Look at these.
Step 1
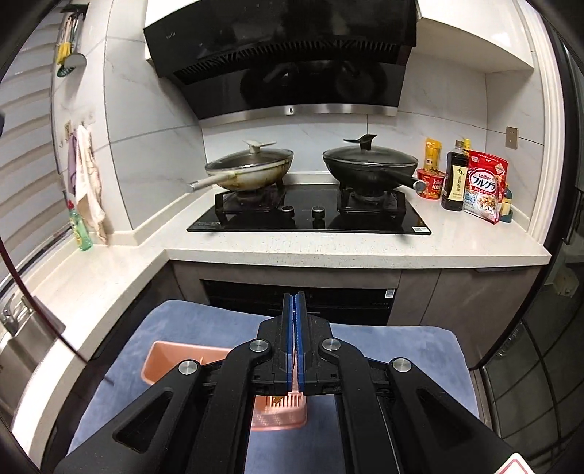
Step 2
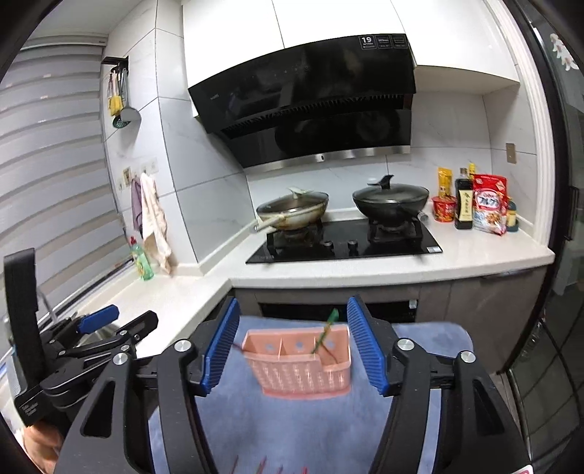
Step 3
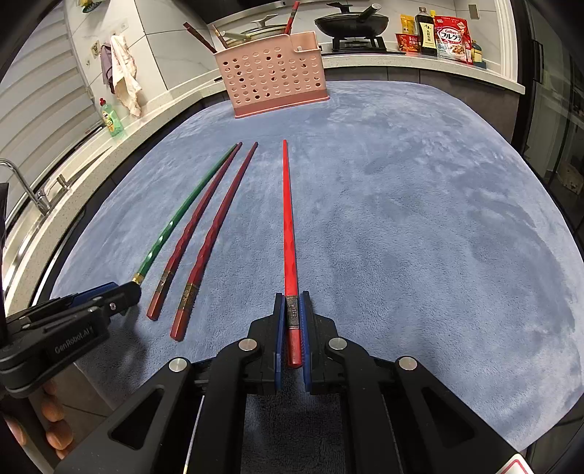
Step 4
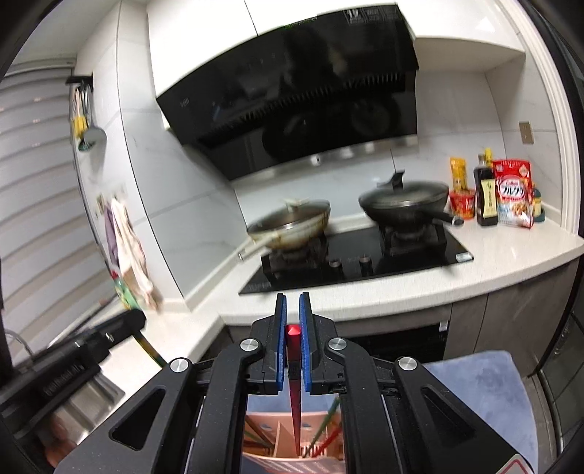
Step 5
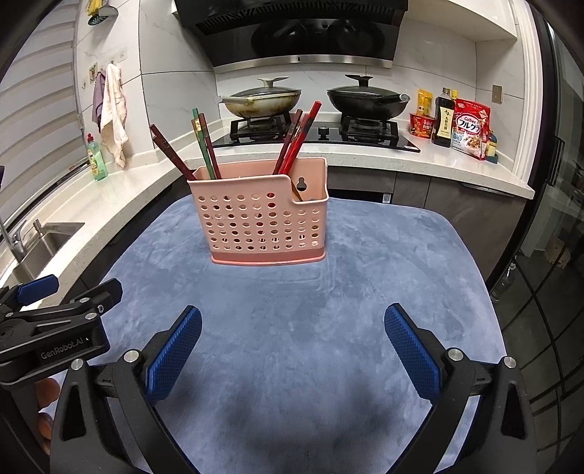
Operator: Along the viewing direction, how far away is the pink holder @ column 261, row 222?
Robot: Somewhere near 30.7 cm.
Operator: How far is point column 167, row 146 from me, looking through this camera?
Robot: Depth: 22.6 cm.
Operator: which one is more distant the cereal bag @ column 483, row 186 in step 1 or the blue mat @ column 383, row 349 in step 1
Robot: The cereal bag lies farther out.
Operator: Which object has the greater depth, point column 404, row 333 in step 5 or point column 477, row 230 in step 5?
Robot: Point column 477, row 230 in step 5 is more distant.
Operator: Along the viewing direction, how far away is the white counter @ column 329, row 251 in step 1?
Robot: Close to 54.2 cm.
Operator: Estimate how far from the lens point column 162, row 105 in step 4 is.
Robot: Roughly 63.1 cm from the viewpoint.
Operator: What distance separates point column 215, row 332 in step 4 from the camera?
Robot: 62.4 cm.
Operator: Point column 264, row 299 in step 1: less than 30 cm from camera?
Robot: No.
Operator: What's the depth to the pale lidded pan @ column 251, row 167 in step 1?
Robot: Around 65.8 cm.
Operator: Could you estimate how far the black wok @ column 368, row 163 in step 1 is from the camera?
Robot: Roughly 57.9 cm.
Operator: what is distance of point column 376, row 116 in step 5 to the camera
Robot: The depth is 69.4 cm.
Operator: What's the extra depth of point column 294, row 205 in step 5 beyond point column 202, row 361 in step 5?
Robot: Around 6.0 cm deeper.
